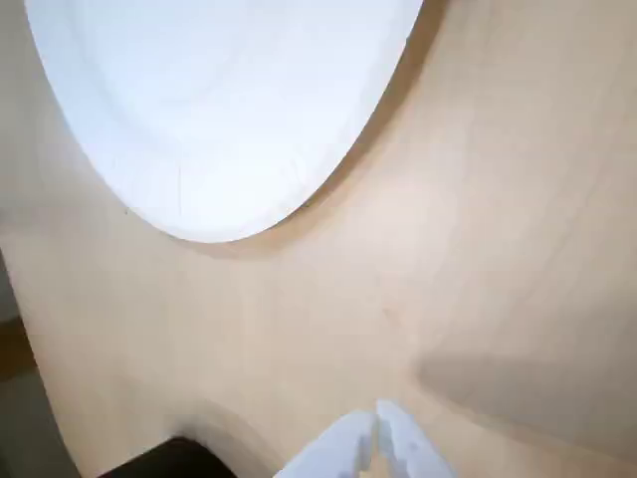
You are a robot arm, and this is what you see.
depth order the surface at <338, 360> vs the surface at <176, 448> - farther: The surface at <176, 448>
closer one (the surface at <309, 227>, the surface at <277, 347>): The surface at <309, 227>
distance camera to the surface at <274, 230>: 5.0 inches
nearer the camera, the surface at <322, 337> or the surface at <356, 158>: The surface at <356, 158>
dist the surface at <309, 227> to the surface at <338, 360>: 2.1 inches
